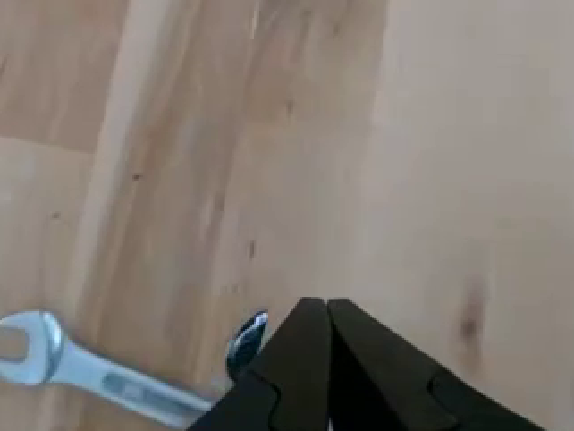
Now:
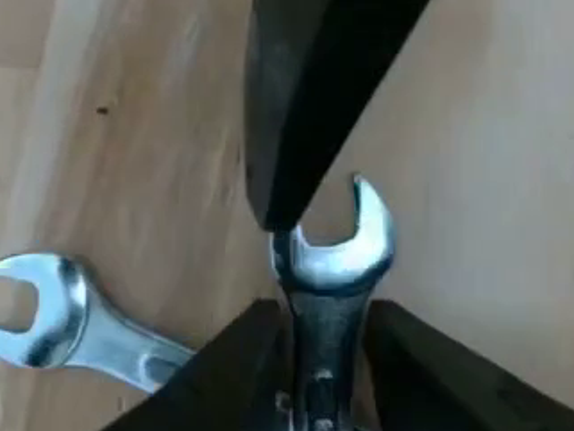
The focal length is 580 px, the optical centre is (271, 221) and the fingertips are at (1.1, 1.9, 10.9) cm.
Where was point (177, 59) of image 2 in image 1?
[184, 145]
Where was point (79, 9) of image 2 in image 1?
[121, 119]
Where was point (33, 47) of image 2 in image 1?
[90, 138]
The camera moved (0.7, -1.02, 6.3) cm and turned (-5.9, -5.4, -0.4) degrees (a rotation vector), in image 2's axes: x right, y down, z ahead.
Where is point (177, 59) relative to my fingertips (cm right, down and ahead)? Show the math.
Same point in image 1: (184, 145)
Lens distortion: small
Corrected for the turn = (184, 145) rotated by (5.9, 5.4, 0.4) degrees = (239, 84)
Disparity in x = 239 − 177 = 62 px
Pixels from centre = 239 − 271 = -32 px
Depth = (focal length × move right − pixels from centre × move ahead) ÷ disparity = (580 × 0.7 − (-32) × 6.3) ÷ 62 = (406 − (-201.6)) ÷ 62 = 607.6 ÷ 62 = 9.8 cm
Right of the camera = (x − centre x) × depth ÷ focal length = (177 − 271) × 9.8 ÷ 580 = -1.6 cm
Down from the camera = (y − centre y) × depth ÷ focal length = (59 − 221) × 9.8 ÷ 580 = -2.7 cm
Offset = (right, down, depth) − fingertips = (-1.6, -2.7, 9.8) − (1.1, 1.9, 10.9) = (-2.7, -4.6, -1.1) cm
Between the fingers? no
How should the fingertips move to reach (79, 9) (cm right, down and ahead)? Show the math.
Same point in image 1: (121, 119)
Lens distortion: small
Corrected for the turn = (121, 119) rotated by (5.9, 5.4, 0.4) degrees = (176, 58)
Disparity in x = 176 − 79 = 97 px
Pixels from centre = 176 − 271 = -95 px
Depth = (focal length × move right − pixels from centre × move ahead) ÷ disparity = (580 × 0.7 − (-95) × 6.3) ÷ 97 = (406 − (-598.5)) ÷ 97 = 1004.5 ÷ 97 = 10.4 cm
Right of the camera = (x − centre x) × depth ÷ focal length = (79 − 271) × 10.4 ÷ 580 = -3.4 cm
Down from the camera = (y − centre y) × depth ÷ focal length = (9 − 221) × 10.4 ÷ 580 = -3.8 cm
Offset = (right, down, depth) − fingertips = (-3.4, -3.8, 10.4) − (1.1, 1.9, 10.9) = (-4.5, -5.7, -0.5) cm
Between the fingers? no
